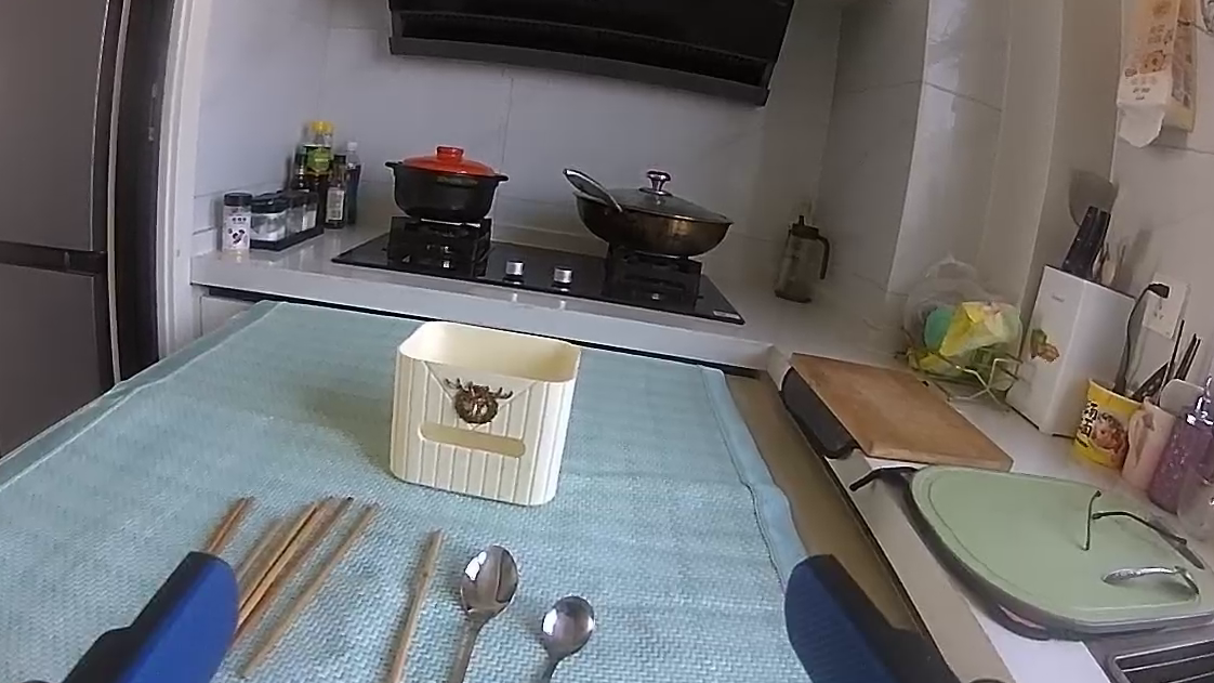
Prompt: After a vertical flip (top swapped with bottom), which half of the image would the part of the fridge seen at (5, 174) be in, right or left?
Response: Left

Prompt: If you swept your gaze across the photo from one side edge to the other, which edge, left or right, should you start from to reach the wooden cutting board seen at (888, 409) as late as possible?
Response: Left

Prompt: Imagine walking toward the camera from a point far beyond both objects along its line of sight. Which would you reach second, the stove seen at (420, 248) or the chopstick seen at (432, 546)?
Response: The chopstick

